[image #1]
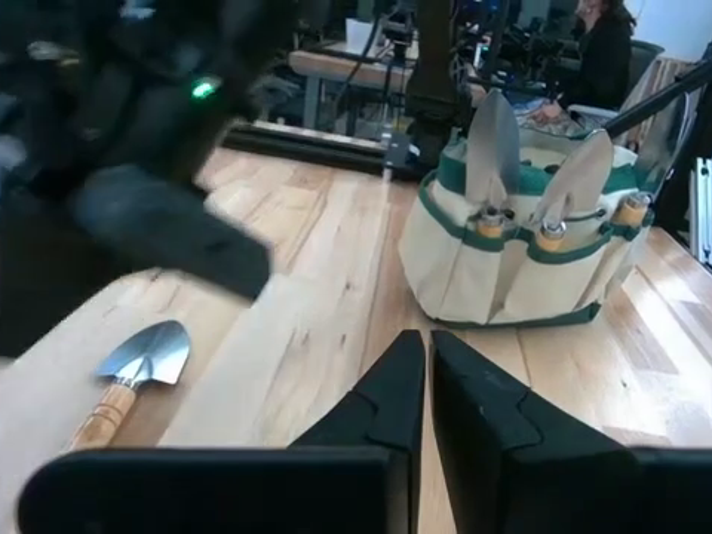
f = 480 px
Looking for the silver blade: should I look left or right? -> left
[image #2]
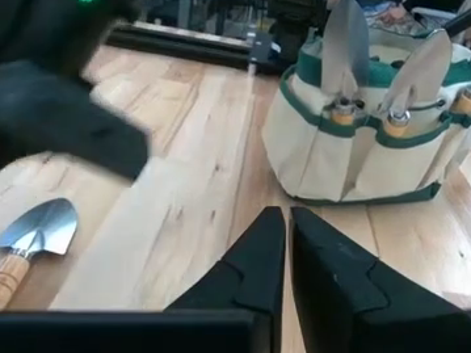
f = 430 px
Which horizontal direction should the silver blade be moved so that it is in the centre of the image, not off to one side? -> right
